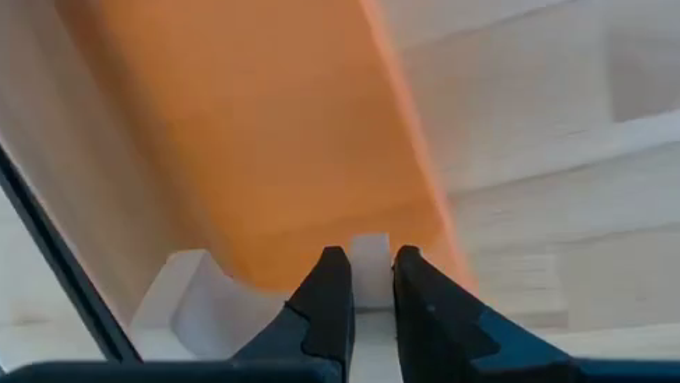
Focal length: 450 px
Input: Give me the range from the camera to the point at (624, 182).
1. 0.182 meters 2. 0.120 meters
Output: 1. 0.182 meters
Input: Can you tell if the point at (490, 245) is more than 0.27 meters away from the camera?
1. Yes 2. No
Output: 2. No
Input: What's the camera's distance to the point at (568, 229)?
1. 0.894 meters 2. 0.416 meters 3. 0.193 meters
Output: 3. 0.193 meters
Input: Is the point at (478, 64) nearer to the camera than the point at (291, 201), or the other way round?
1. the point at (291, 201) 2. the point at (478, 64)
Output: 2. the point at (478, 64)
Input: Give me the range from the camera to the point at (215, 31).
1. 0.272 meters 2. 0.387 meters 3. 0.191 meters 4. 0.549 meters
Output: 3. 0.191 meters
